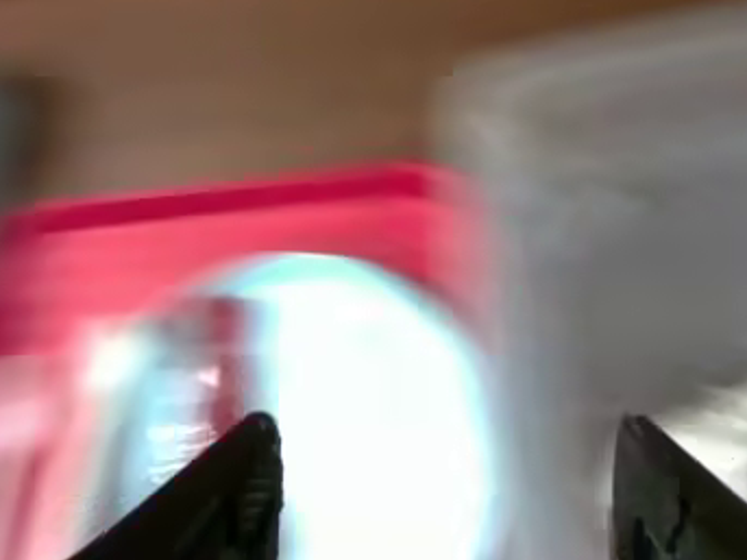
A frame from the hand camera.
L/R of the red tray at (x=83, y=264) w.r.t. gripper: left
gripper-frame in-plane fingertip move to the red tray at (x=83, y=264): 20 cm to the left, 12 cm down
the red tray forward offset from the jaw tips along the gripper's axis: 25 cm
